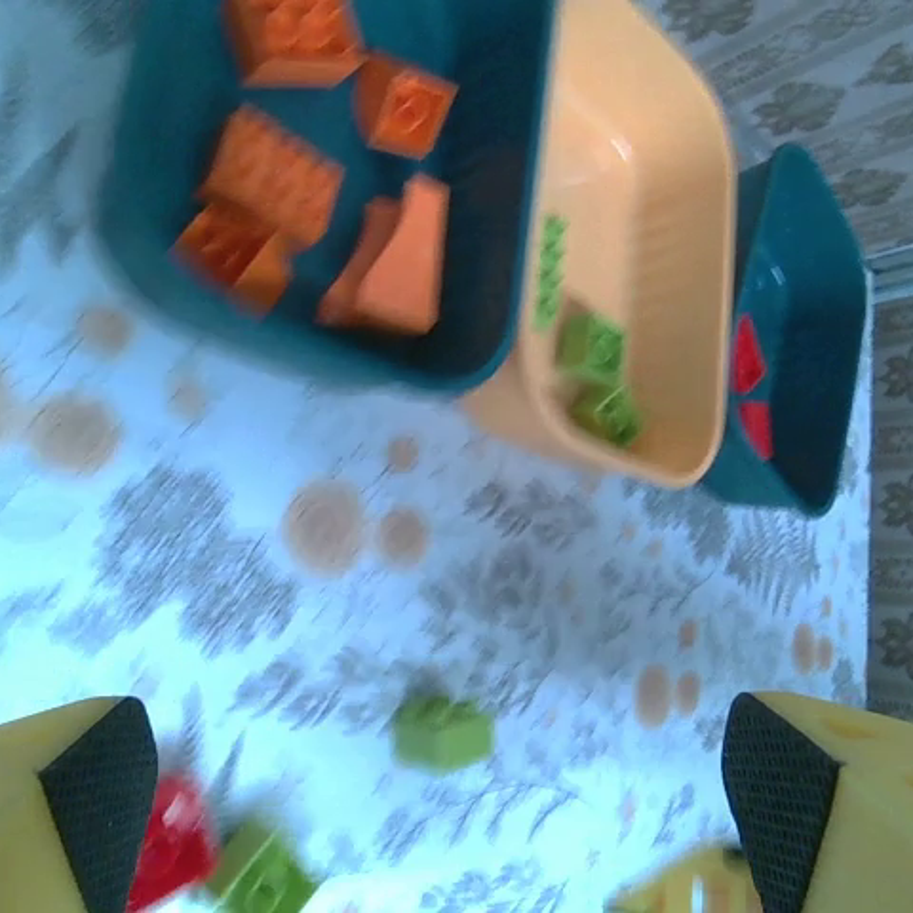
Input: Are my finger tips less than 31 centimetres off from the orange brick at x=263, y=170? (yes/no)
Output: yes
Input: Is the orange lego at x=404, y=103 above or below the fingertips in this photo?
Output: above
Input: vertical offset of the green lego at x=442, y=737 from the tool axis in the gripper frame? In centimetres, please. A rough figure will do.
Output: down by 17 centimetres
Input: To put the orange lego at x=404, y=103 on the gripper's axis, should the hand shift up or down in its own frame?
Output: up
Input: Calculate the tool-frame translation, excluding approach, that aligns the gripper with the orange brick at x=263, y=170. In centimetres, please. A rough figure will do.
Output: left by 6 centimetres, up by 5 centimetres
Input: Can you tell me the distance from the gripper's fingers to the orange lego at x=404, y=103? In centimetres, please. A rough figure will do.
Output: 30 centimetres
